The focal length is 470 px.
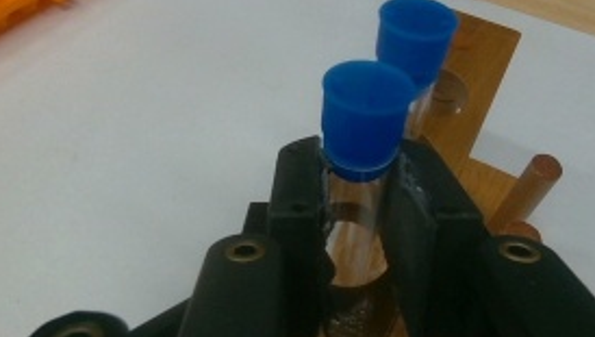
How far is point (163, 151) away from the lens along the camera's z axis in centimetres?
23.6

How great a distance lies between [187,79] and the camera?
26.7 cm

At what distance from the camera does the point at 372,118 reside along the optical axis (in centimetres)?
7.1

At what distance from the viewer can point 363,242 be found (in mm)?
89

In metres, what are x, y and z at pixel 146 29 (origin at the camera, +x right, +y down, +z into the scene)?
(-0.094, -0.087, 0.295)

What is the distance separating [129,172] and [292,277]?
0.171 metres

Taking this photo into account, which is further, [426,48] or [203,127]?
[203,127]

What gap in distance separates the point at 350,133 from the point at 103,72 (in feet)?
0.770

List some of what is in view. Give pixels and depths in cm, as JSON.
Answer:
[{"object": "blue-capped tube", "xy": [365, 125], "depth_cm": 7.2}]

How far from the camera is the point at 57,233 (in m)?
0.208

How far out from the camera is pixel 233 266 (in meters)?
0.067

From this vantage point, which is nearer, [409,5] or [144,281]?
[409,5]

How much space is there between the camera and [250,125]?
247 millimetres

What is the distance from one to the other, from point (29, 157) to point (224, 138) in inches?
3.75

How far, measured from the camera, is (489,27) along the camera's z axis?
0.526 ft

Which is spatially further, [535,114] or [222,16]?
[222,16]

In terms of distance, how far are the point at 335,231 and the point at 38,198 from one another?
0.182 metres

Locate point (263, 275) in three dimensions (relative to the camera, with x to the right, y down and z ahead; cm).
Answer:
(-0.5, 1.4, 6.5)
